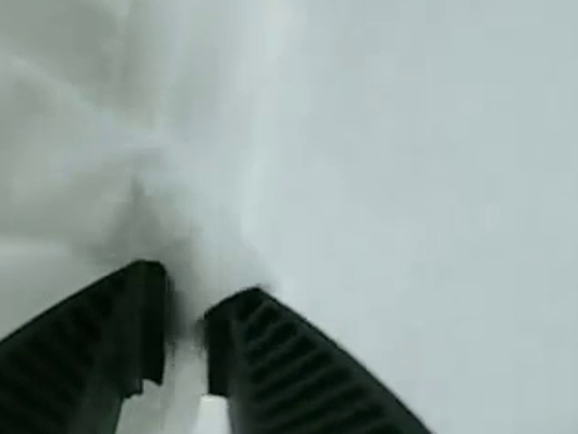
(1) So how far away from us is the point at column 343, row 19 in this picture? Reply in plain English.
Solution: 0.140 metres, roughly.
(2) what depth is the point at column 98, row 39 at
Reply in plain English.
Solution: 0.137 metres from the camera.
(3) Find the distance between the point at column 485, row 127 and the camera. Reply in plain English.
Solution: That's 0.149 metres.
(4) Could you estimate how far the point at column 96, row 6 is from the camera? Reply in plain English.
Solution: 0.135 metres, roughly.
(5) How far from the camera would you say the point at column 247, row 24 is? Reply in plain English.
Solution: 0.140 metres, roughly.
(6) What's the range from the camera to the point at column 78, row 247? Reply in plain English.
Solution: Roughly 0.146 metres from the viewpoint.
